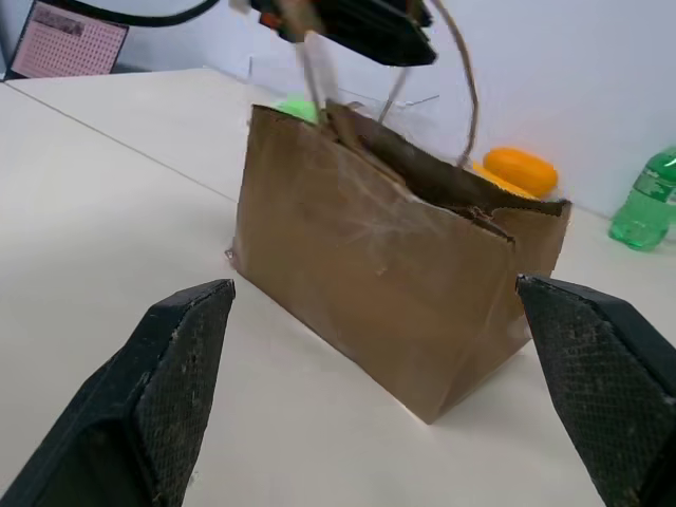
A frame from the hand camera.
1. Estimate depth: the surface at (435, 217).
8 inches.
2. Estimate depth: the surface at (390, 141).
9 inches.
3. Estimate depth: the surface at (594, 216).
24 inches.
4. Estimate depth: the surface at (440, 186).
9 inches.
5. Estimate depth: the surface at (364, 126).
9 inches.
